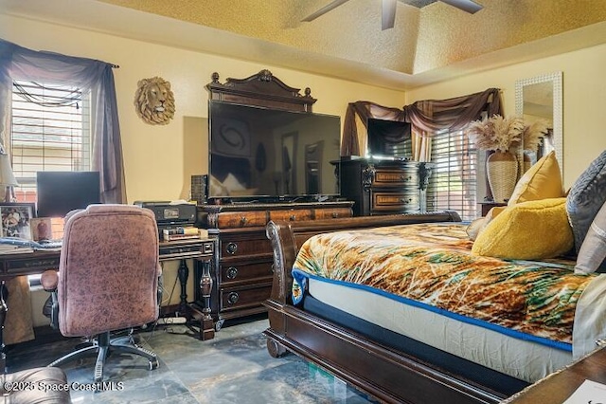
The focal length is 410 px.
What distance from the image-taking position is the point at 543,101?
14.1ft

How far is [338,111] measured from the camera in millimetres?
5031

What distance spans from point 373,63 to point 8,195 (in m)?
3.65

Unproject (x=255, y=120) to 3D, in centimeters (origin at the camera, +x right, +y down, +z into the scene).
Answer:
(-46, -78, 394)

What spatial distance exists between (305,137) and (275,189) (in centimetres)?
66

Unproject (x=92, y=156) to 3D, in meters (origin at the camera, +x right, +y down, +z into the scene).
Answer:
(-1.76, -0.38, 3.41)

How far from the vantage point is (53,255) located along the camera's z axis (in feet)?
8.41

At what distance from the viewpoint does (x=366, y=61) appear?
4.46 metres

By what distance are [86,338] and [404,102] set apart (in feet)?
15.5

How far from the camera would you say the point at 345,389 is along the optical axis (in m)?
2.33

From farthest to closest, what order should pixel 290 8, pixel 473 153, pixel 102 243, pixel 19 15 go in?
pixel 473 153
pixel 290 8
pixel 19 15
pixel 102 243

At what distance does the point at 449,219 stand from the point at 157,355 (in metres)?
2.47

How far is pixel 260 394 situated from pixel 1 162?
89.5 inches

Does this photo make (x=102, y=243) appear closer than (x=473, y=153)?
Yes

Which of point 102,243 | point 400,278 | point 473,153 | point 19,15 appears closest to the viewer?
point 400,278

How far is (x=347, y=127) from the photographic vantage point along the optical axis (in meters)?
5.08

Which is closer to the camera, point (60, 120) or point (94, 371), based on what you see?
point (94, 371)

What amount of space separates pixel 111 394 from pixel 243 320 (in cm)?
149

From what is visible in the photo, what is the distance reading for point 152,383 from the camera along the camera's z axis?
7.98 ft

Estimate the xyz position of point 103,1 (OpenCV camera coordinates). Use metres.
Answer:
(-1.44, -1.44, 2.93)

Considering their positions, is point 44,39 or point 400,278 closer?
point 400,278

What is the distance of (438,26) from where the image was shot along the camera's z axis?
441 cm

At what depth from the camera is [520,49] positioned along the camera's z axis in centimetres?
407
